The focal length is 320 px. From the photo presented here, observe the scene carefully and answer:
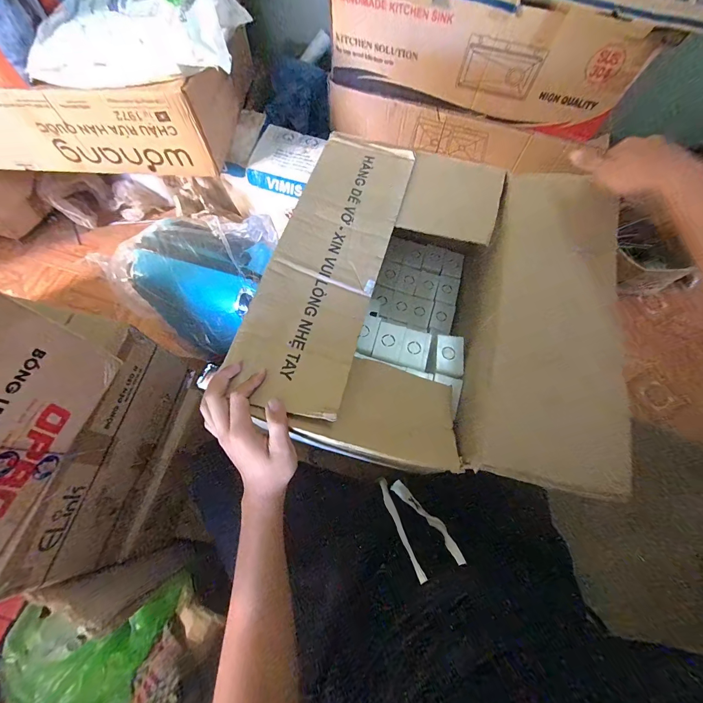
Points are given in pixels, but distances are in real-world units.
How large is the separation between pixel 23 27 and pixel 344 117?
848mm

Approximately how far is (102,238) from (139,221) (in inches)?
6.50

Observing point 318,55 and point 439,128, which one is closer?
point 439,128

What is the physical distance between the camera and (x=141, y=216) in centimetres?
142.6

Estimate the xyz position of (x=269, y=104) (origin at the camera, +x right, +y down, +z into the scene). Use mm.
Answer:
(-340, -1020, 1331)

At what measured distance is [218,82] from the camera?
3.207 ft

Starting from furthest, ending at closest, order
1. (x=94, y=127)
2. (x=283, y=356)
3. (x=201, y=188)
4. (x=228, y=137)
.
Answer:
1. (x=201, y=188)
2. (x=228, y=137)
3. (x=94, y=127)
4. (x=283, y=356)

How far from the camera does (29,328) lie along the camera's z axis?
1.186 feet

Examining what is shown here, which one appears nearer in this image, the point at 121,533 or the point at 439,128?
the point at 121,533

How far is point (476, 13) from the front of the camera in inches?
30.41

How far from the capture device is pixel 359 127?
3.561ft

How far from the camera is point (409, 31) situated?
33.02 inches

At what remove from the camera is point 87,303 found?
1.19m

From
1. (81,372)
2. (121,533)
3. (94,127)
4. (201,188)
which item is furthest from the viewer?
(201,188)

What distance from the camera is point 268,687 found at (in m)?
0.30

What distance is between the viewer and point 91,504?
0.53 metres

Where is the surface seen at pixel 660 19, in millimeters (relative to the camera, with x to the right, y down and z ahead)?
(661, -709, 690)

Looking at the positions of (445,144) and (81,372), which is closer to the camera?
(81,372)

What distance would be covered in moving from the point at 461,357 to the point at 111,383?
0.54 metres

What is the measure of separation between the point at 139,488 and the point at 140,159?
935 millimetres

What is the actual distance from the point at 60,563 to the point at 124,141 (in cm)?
104.2

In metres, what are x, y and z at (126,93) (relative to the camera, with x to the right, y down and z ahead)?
(-0.562, -0.645, 0.808)

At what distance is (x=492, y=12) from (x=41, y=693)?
1615mm
